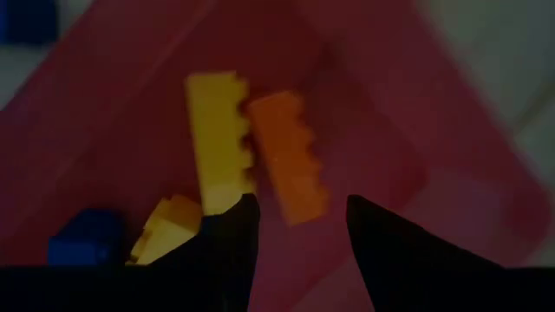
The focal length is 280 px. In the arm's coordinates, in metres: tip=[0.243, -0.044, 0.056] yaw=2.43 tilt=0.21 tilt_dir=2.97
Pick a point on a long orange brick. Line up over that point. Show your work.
Long orange brick: pixel (288, 156)
Going straight down, the gripper lands at: (293, 188)
Offset right in the picture ≈ -0.002 m
Offset up in the picture ≈ 0.016 m
Picture right, in the arm's axes = (cos(yaw), sin(yaw)) = (cos(2.43), sin(2.43)) = (-0.757, 0.653)
Picture up, in the arm's axes = (-sin(yaw), cos(yaw)) = (-0.653, -0.757)
Move = offset right × picture right + offset up × picture up = -0.002 × (-0.757, 0.653) + 0.016 × (-0.653, -0.757) = (-0.009, -0.013) m
New position = tip + move = (0.243, -0.044) + (-0.009, -0.013) = (0.234, -0.057) m
Length of the move = √((-0.009)² + (-0.013)²) = 0.016 m
Lined up already (within 0.02 m)? 0.016 < 0.02, so yes
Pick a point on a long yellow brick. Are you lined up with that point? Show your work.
Long yellow brick: pixel (217, 138)
Going straight down, the gripper lands at: (293, 188)
Offset right in the picture ≈ -0.033 m
Offset up in the picture ≈ 0.024 m
Picture right, in the arm's axes = (cos(yaw), sin(yaw)) = (cos(2.43), sin(2.43)) = (-0.757, 0.653)
Picture up, in the arm's axes = (-sin(yaw), cos(yaw)) = (-0.653, -0.757)
Move = offset right × picture right + offset up × picture up = -0.033 × (-0.757, 0.653) + 0.024 × (-0.653, -0.757) = (0.009, -0.040) m
New position = tip + move = (0.243, -0.044) + (0.009, -0.040) = (0.252, -0.084) m
Length of the move = √(0.009² + (-0.040)²) = 0.041 m
Lined up (within 0.02 m)? 0.041 ≥ 0.02, so no
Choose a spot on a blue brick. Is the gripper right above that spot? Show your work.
Blue brick: pixel (82, 243)
Going straight down, the gripper lands at: (293, 188)
Offset right in the picture ≈ -0.097 m
Offset up in the picture ≈ -0.023 m
Picture right, in the arm's axes = (cos(yaw), sin(yaw)) = (cos(2.43), sin(2.43)) = (-0.757, 0.653)
Picture up, in the arm's axes = (-sin(yaw), cos(yaw)) = (-0.653, -0.757)
Move = offset right × picture right + offset up × picture up = -0.097 × (-0.757, 0.653) + (-0.023) × (-0.653, -0.757) = (0.088, -0.046) m
New position = tip + move = (0.243, -0.044) + (0.088, -0.046) = (0.331, -0.090) m
Length of the move = √(0.088² + (-0.046)²) = 0.099 m
Lined up (within 0.02 m)? 0.099 ≥ 0.02, so no
